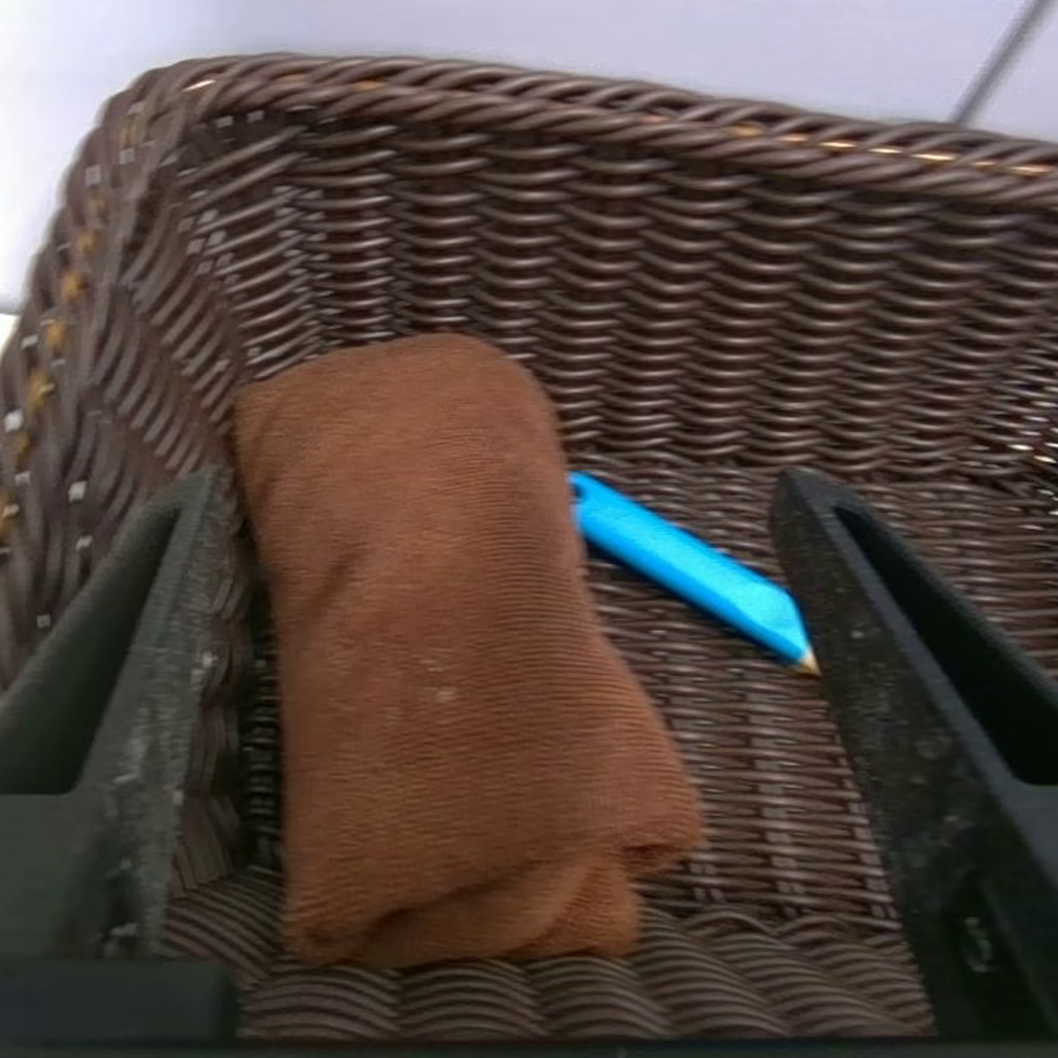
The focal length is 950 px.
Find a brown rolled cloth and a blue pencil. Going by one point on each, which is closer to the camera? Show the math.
Brown rolled cloth: at (438, 645), depth ≈ 18.4 cm
Blue pencil: at (686, 567), depth ≈ 24.7 cm
Compare the depths: 18.4 < 24.7
Answer: brown rolled cloth
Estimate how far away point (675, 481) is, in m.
0.274
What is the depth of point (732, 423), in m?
0.269
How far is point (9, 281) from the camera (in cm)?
28.7
